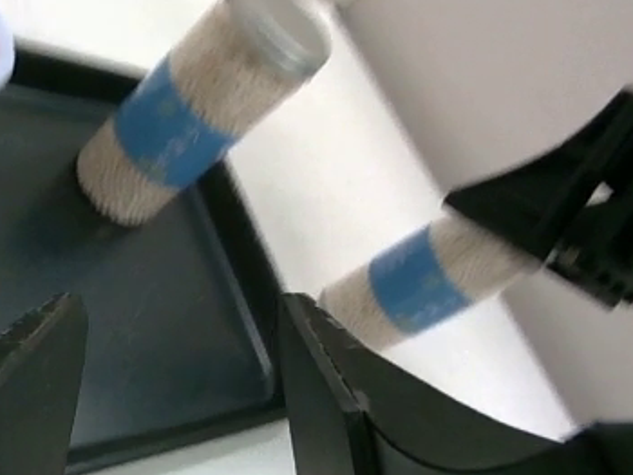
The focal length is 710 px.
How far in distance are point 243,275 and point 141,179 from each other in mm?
106

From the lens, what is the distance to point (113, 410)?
325mm

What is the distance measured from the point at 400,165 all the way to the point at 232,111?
45.2cm

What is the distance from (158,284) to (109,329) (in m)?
0.05

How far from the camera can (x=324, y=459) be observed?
0.10 meters

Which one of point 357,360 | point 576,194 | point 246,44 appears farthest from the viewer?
point 576,194

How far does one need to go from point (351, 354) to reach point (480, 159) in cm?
77.3

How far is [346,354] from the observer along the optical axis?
0.352 feet

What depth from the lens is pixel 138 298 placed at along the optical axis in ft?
1.24

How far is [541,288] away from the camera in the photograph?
80.9 centimetres

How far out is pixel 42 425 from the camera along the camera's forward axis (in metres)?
0.11

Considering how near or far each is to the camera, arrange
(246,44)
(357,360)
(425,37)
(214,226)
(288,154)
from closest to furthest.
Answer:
(357,360) < (246,44) < (214,226) < (288,154) < (425,37)

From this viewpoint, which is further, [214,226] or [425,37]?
[425,37]

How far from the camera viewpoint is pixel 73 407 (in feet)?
0.44

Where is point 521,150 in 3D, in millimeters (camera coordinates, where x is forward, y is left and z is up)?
(825, -223, 96)

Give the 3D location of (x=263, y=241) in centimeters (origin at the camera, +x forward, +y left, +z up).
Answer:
(50.1, 3.9, -0.3)

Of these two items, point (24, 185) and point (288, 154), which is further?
point (288, 154)

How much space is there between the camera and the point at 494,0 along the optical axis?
84.1 cm

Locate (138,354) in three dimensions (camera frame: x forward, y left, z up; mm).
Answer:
(356, 92, -61)

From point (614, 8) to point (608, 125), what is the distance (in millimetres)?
461

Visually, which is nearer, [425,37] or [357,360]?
[357,360]

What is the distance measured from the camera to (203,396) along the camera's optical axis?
376 millimetres

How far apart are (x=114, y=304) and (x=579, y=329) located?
573 mm
